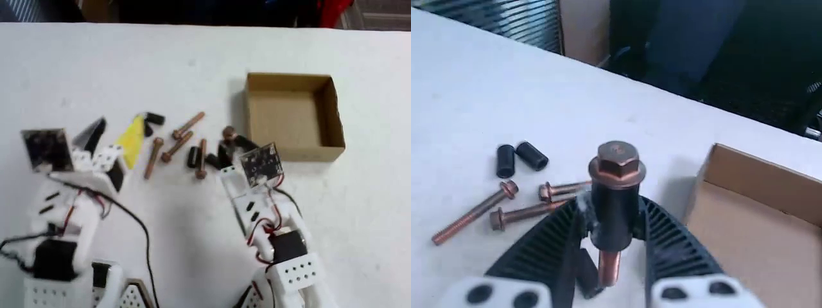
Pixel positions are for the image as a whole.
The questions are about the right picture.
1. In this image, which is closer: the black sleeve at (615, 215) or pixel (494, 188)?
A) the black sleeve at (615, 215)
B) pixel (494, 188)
A
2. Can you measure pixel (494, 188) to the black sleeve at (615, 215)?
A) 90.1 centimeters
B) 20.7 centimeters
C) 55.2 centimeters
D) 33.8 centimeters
B
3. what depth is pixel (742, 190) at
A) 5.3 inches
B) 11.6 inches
B
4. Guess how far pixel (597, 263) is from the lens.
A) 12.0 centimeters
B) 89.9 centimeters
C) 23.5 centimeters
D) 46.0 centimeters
C
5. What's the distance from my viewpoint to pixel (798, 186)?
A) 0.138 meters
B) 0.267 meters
B
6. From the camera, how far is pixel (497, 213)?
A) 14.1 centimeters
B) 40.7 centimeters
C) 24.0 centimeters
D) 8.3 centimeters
C
